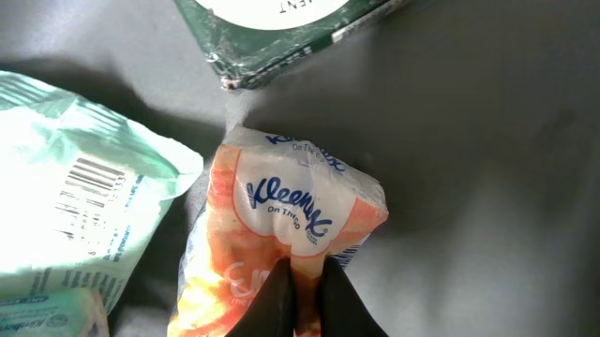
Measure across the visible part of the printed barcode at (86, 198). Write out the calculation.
Actual size ≈ 2.3 cm
Edge pixels: (71, 239), (100, 163)
Size in the image = √((100 − 71)² + (239 − 163)²) = 81 px
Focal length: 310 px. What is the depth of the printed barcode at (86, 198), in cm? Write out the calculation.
Distance from the camera = focal length × actual size ÷ size in the image = 310 × 2.3 ÷ 81 = 8.8 cm
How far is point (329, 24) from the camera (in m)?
0.07
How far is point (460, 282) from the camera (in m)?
0.11
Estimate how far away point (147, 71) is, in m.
0.10
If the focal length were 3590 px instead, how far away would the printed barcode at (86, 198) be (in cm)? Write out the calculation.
Distance from the camera = focal length × actual size ÷ size in the image = 3590 × 2.3 ÷ 81 = 101.9 cm
